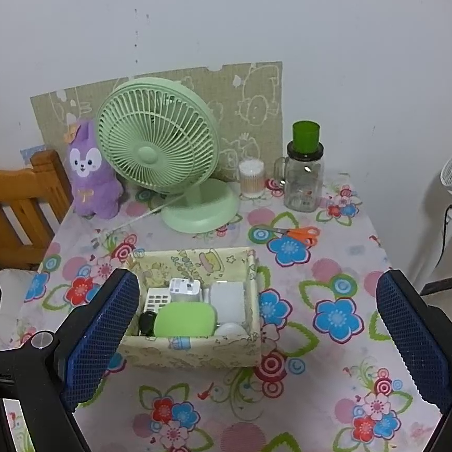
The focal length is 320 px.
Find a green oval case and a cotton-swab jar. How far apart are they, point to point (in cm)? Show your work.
Green oval case: at (187, 319), depth ≈ 41.7 cm
Cotton-swab jar: at (252, 179), depth ≈ 69.5 cm
Difference across the image ≈ 22.1 cm
Depth difference = 69.5 − 41.7 = 27.8 cm
Distance = √(difference across the image² + depth difference²) = √(22.1² + 27.8²) = 35.5 cm
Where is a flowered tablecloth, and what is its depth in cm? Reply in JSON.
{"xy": [311, 401], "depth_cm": 35.5}
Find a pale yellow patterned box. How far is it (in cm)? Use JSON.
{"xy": [249, 271], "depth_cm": 43.5}
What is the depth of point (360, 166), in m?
0.801
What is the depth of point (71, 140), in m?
0.636
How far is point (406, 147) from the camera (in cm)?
77.8
